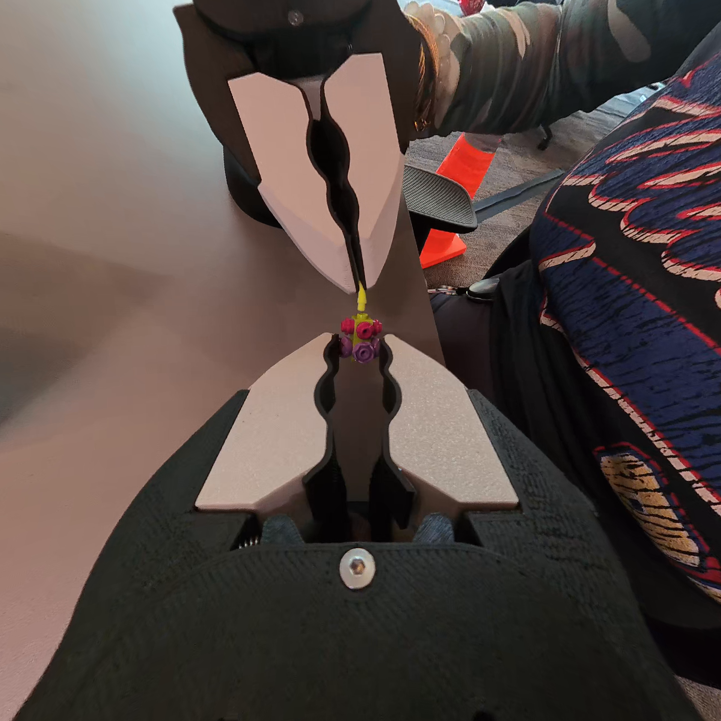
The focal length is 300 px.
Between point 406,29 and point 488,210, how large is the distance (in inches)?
67.73

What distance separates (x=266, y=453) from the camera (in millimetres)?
74

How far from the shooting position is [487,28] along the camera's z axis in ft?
0.65

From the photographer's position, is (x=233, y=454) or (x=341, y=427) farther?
(x=341, y=427)

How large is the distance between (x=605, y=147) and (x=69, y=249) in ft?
0.97

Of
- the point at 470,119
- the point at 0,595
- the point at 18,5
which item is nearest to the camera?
the point at 0,595

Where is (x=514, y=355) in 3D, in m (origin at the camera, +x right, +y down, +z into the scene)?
(0.101, -0.004, 0.198)

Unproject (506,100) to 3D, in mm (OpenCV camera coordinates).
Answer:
(108, -193, 225)

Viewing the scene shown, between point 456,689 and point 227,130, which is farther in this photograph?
point 227,130

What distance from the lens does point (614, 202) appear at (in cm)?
14.0

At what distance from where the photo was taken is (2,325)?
0.478 ft

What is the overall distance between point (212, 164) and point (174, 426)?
20.1 cm

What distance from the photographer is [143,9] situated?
298 mm

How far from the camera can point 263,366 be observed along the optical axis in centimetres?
17.0

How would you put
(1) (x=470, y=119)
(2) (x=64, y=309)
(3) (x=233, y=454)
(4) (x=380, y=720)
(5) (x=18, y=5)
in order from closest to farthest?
(4) (x=380, y=720) < (3) (x=233, y=454) < (2) (x=64, y=309) < (1) (x=470, y=119) < (5) (x=18, y=5)

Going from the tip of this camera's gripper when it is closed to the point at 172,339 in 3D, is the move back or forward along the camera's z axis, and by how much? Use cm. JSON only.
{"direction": "forward", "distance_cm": 2.0}

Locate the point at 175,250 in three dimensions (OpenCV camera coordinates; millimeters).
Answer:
(-115, -68, 189)

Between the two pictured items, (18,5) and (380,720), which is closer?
(380,720)

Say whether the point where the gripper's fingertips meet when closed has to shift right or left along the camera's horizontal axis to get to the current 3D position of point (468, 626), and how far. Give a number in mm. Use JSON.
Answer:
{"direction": "right", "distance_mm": 16}

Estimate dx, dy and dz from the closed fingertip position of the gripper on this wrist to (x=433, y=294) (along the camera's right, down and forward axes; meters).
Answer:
(0.073, -0.055, 0.155)

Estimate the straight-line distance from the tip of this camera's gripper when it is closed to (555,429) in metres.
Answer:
0.13

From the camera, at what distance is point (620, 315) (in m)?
0.13

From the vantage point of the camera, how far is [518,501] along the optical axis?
0.207ft

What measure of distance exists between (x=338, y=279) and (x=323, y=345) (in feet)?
0.10

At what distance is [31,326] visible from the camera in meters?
0.15

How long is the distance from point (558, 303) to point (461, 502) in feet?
0.48

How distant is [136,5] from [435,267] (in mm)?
1141
